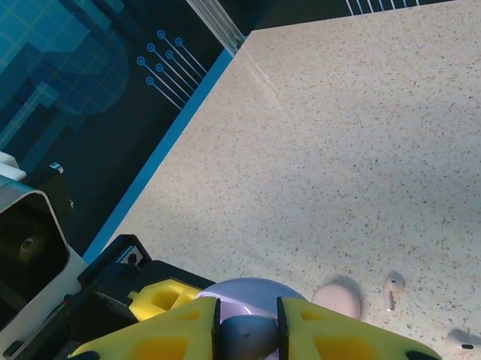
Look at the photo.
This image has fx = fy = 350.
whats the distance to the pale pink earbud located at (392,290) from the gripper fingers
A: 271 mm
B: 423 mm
A
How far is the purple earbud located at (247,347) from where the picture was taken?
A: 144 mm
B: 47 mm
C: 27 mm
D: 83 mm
D
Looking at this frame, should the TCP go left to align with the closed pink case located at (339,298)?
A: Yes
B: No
B
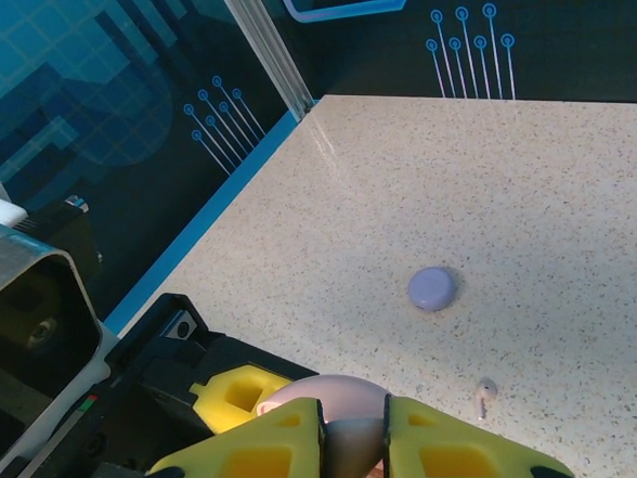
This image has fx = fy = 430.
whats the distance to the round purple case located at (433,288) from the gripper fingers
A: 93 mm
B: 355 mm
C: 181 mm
B
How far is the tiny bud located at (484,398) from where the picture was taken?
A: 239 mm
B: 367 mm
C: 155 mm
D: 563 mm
B
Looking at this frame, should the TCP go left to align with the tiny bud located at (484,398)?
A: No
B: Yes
A
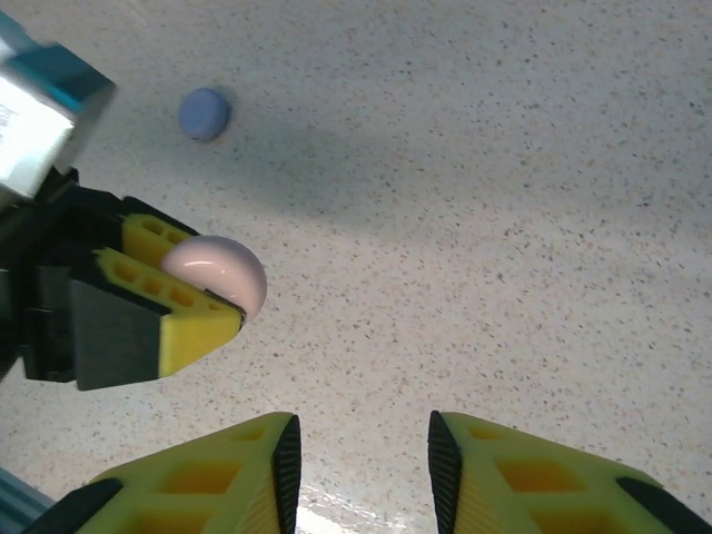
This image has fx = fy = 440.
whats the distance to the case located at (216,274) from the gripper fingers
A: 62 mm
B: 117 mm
B
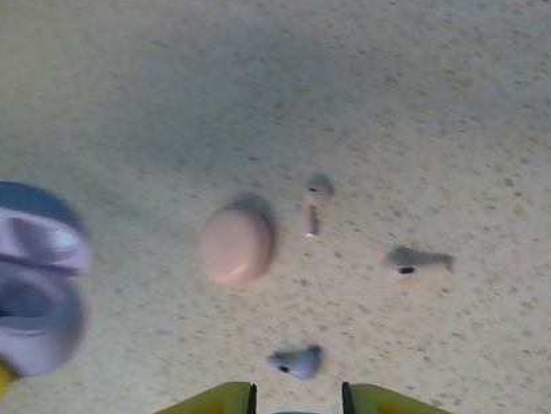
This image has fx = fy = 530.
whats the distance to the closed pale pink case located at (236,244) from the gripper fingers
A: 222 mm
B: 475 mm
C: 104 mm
A
